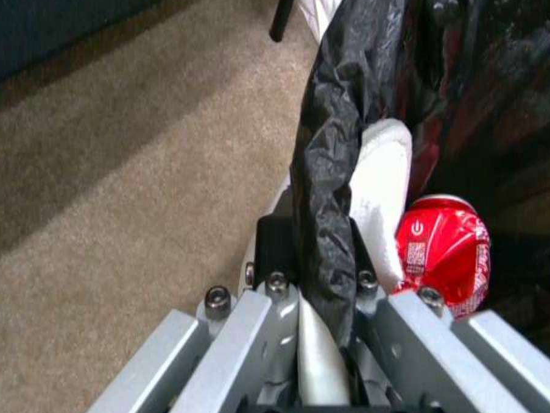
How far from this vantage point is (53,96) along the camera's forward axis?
1.252 ft

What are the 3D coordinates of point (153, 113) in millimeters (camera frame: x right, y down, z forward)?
(-174, -100, 423)

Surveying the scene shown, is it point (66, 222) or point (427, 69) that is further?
point (66, 222)

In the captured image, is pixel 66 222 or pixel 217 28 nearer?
pixel 66 222

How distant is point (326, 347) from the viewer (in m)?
0.089

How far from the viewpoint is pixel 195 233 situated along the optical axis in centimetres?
39.1

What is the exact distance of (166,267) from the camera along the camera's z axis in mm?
366

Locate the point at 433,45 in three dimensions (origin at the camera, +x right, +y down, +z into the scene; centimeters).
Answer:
(8.4, -6.4, 15.7)

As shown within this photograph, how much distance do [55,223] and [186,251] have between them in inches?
5.87

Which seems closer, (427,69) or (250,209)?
(427,69)

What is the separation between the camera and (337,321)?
87mm

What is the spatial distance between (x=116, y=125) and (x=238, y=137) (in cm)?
17.0

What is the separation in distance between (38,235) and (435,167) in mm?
403

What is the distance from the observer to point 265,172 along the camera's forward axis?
1.500 ft

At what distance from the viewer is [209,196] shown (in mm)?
414

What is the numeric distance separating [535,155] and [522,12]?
0.071 meters

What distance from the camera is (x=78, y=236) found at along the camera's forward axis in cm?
34.3
